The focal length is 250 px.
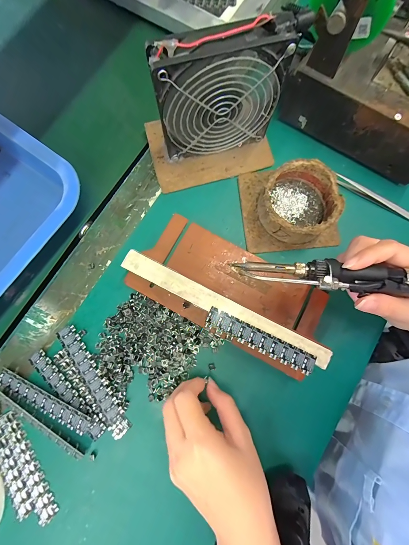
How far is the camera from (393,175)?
29.6cm

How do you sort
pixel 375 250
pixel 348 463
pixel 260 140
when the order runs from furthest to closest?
1. pixel 260 140
2. pixel 348 463
3. pixel 375 250

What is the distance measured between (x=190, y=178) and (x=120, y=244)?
0.117 m

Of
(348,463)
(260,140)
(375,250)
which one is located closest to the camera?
(375,250)

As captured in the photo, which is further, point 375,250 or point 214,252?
point 214,252

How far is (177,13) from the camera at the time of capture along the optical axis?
320 millimetres

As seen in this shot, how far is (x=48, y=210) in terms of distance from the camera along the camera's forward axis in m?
0.302

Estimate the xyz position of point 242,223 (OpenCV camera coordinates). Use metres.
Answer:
(0.046, -0.059, 0.294)

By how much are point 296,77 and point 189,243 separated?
8.22 inches

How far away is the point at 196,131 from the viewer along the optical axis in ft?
0.853

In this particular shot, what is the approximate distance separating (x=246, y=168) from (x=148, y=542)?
0.414 metres

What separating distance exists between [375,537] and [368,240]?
0.230 metres

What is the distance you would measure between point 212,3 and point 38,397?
0.546 metres

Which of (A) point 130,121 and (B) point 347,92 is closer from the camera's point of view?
(B) point 347,92

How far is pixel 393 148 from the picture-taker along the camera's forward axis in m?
0.269

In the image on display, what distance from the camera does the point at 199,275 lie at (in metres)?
0.277

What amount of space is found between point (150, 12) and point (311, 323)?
0.452 m

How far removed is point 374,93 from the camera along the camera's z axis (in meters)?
0.248

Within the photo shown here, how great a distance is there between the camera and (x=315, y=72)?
250 mm

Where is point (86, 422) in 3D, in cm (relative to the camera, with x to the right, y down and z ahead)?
(-11.8, 15.0, 24.4)

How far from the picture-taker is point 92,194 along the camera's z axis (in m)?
0.311

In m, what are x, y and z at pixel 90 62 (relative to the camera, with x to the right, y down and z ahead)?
(-0.161, -0.297, 0.347)

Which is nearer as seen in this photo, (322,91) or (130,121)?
(322,91)
